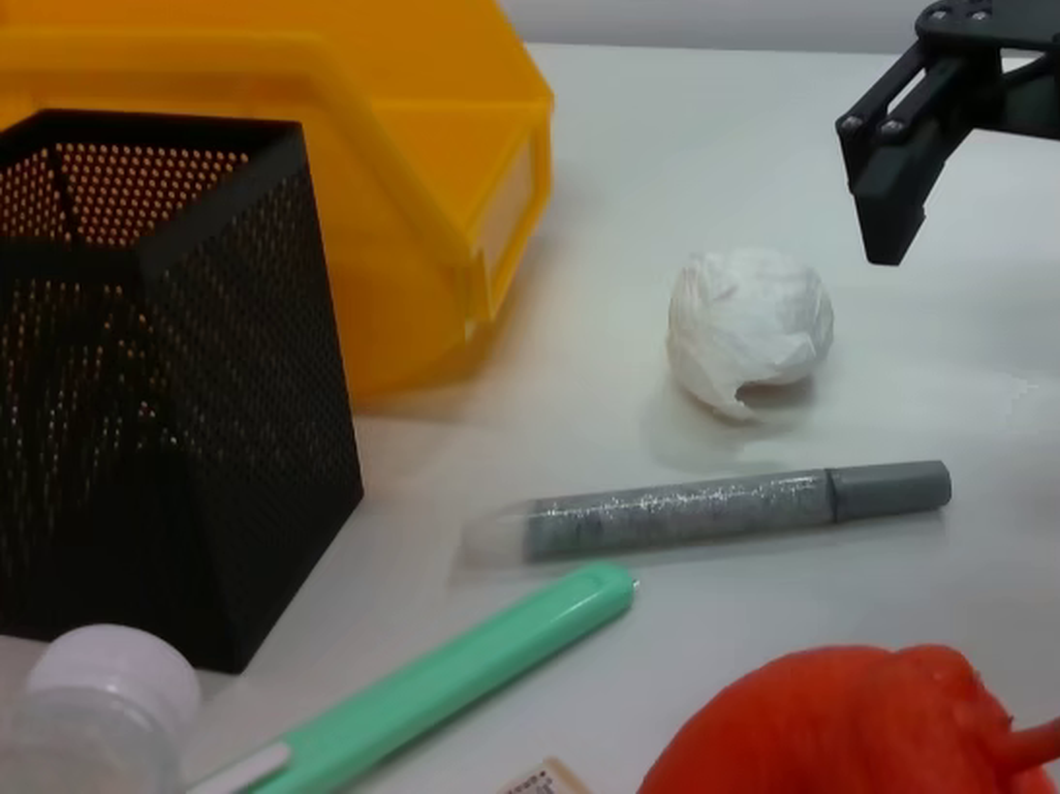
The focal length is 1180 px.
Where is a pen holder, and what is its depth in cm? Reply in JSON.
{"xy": [157, 368], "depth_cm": 23.7}
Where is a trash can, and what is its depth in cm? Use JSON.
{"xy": [293, 80], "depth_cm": 31.5}
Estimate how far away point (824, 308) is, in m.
0.362
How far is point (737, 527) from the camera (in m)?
0.309
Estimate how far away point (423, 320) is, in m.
0.357
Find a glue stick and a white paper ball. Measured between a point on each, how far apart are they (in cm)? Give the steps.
Glue stick: at (717, 514), depth ≈ 30.8 cm
White paper ball: at (750, 332), depth ≈ 34.5 cm
Offset across the image ≈ 4.9 cm
Depth offset = 34.5 − 30.8 = 3.7 cm
Straight-line distance = √(offset across the image² + depth offset²) = √(4.9² + 3.7²) = 6.1 cm
